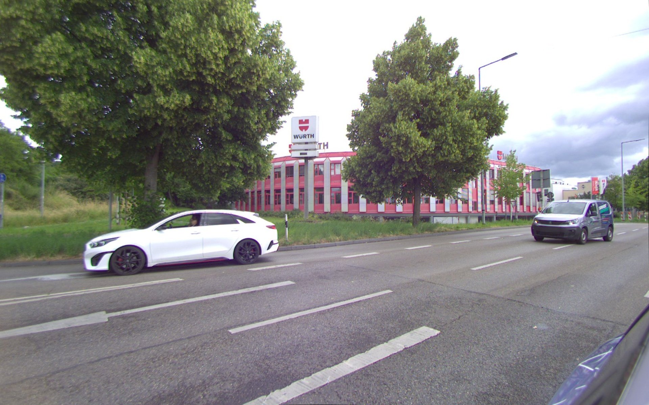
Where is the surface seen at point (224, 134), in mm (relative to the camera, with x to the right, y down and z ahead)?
(-3133, -2032, 10977)

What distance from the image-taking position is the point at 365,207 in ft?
129

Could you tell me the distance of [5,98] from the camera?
36.9 ft

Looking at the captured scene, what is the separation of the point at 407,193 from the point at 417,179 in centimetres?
295

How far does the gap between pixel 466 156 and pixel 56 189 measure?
36614 millimetres

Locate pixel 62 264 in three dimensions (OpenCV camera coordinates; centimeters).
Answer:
(-690, 170, 897)

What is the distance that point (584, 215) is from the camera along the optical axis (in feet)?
43.3

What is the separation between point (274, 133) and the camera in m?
13.1

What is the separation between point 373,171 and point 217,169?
29.0 feet

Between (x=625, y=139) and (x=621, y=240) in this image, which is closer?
(x=621, y=240)

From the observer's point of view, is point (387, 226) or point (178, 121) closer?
point (178, 121)

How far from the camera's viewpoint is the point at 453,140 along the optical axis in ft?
55.4

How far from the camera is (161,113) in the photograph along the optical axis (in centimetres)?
939

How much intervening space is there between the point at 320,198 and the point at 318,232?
28428 millimetres

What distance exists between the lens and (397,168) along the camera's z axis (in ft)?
57.4

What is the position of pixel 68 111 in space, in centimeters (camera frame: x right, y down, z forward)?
(-640, -214, 854)

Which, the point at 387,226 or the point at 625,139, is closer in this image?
the point at 387,226

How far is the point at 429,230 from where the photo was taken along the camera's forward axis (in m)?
18.2

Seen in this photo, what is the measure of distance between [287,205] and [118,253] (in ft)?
117

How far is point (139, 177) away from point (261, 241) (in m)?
6.22

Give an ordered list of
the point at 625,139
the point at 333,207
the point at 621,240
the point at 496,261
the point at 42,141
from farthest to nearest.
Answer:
the point at 625,139, the point at 333,207, the point at 621,240, the point at 42,141, the point at 496,261

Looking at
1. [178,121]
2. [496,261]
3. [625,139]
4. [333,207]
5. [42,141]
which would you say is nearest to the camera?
[496,261]

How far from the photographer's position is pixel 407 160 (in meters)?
17.3
